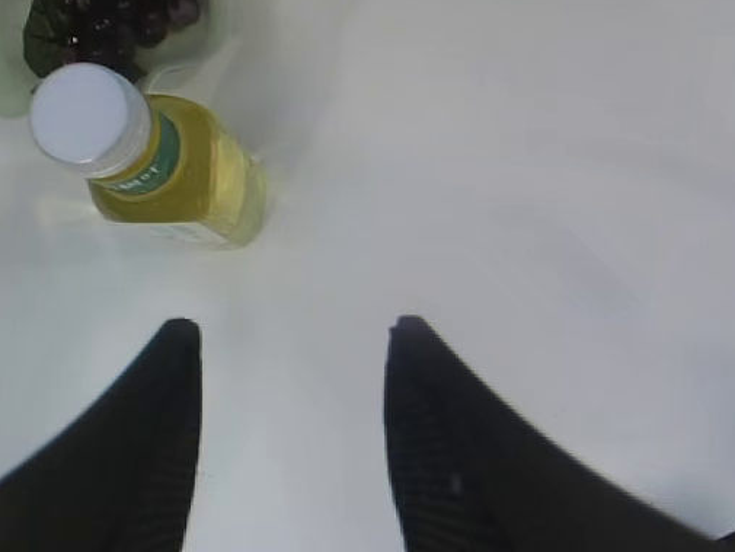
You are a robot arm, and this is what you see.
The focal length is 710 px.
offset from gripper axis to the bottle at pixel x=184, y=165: left 1.8 inches and down 1.4 inches
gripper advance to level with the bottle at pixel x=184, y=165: 7.7 inches
